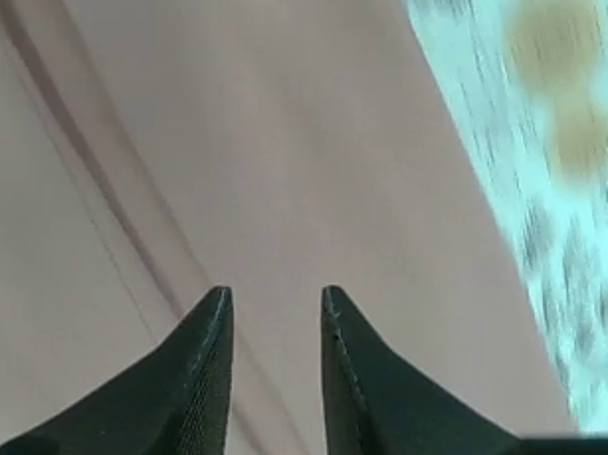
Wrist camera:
Prompt: What's the depth of the spot at pixel x=305, y=82 in this frame? Give it in meters. Digits only.
Response: 0.267

Prompt: From where this photo was taken, how far away is the spot at pixel x=88, y=242? Give it in meters. Digits only.
Response: 0.267

Prompt: What's the camera's distance to the spot at pixel x=26, y=248? Give it in meters. Digits only.
Response: 0.263

Prompt: What's the 3D distance the spot at pixel x=305, y=82 to the spot at pixel x=125, y=10? Give it in meters. Digits only.
Response: 0.064

Prompt: What distance separates the spot at pixel x=577, y=12 from the camera? Give it in meters. Digits only.
Response: 0.280

